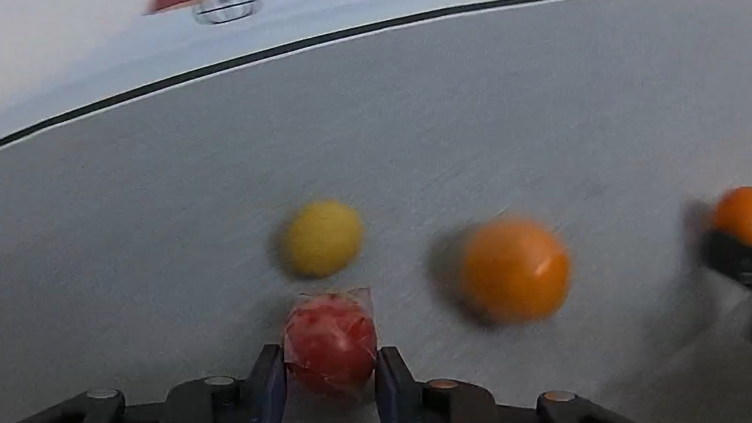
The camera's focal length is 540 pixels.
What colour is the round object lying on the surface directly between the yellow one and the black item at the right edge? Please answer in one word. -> Orange
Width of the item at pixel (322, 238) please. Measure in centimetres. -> 2.8cm
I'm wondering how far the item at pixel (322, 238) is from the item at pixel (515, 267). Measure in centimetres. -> 6.5cm
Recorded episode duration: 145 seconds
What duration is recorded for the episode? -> The recorded episode duration is 145 seconds.
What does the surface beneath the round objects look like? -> The surface is plain, flat and grey.
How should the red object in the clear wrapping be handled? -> It should be held with a gentle, steady grip so that it is not crushed and its wrapping does not tear.
